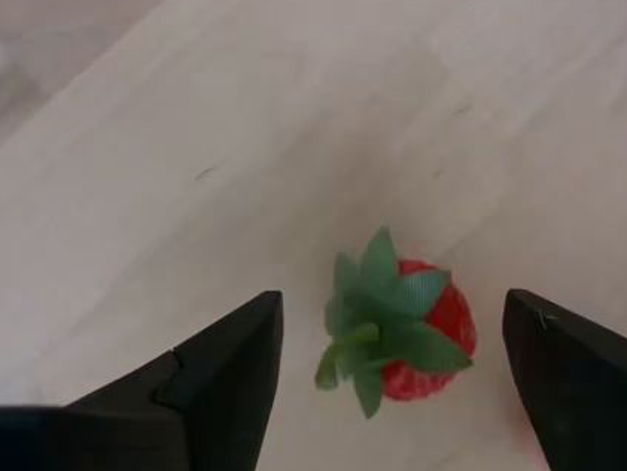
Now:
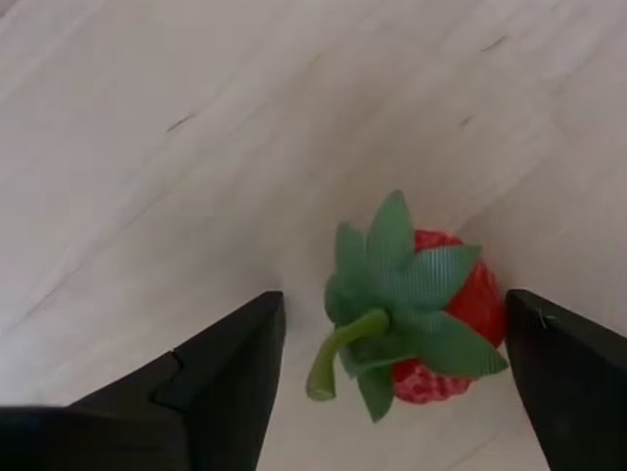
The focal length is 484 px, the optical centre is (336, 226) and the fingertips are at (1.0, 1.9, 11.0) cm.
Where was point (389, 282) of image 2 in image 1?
[378, 300]
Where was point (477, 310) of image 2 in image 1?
[450, 322]
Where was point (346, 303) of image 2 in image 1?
[342, 317]
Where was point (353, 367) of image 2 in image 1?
[350, 367]
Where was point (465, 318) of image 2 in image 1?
[441, 328]
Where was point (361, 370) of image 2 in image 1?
[356, 370]
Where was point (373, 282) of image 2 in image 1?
[365, 300]
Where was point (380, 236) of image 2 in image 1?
[370, 264]
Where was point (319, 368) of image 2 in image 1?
[326, 364]
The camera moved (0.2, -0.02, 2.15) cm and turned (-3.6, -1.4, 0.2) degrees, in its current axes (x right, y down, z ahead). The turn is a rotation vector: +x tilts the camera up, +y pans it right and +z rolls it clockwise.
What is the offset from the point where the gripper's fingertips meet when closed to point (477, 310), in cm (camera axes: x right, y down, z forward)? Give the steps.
Same point in image 1: (450, 322)
Lens distortion: small, but the parallax is too slight for a reliable depth
Depth ≈ 9.2 cm
Right of the camera = (x - centre x) * depth / focal length = (477 - 336) * 9.2 / 484 = 2.7 cm
Down from the camera = (y - centre y) * depth / focal length = (310 - 226) * 9.2 / 484 = 1.6 cm
From the fingertips = (right, down, depth) - fingertips = (2.7, 1.6, 9.2) - (1.0, 1.9, 11.0) = (1.7, -0.3, -1.8) cm
Is that point where the fingertips would close? yes
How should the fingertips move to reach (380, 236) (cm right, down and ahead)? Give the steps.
Same point in image 1: (370, 264)
Lens distortion: small
Corrected for the turn = (370, 264) rotated by (3.6, 1.4, -0.2) degrees = (382, 233)
Shift in y = 233 - 236 = -3 px, too small to triangulate
Depth ≈ 9.1 cm
Right of the camera = (x - centre x) * depth / focal length = (380 - 336) * 9.1 / 484 = 0.8 cm
Down from the camera = (y - centre y) * depth / focal length = (236 - 226) * 9.1 / 484 = 0.2 cm
From the fingertips = (right, down, depth) - fingertips = (0.8, 0.2, 9.1) - (1.0, 1.9, 11.0) = (-0.2, -1.7, -1.9) cm
Is that point where the fingertips would close? no
